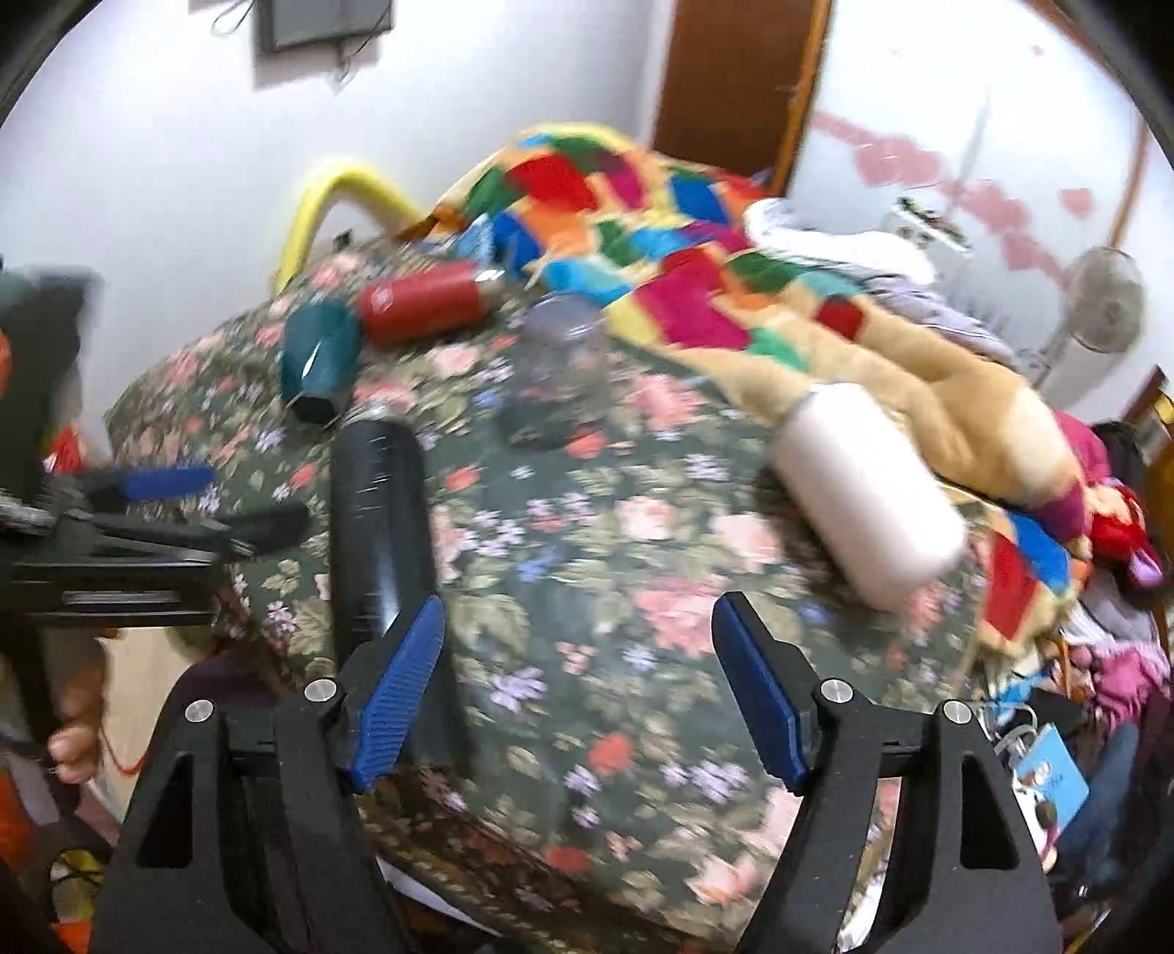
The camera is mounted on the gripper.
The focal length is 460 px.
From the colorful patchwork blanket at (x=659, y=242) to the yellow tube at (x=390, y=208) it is 41 in.
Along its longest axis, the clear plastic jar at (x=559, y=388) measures 4 in.
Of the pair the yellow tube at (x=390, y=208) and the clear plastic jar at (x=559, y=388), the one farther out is the yellow tube.
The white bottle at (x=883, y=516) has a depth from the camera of 8 in.
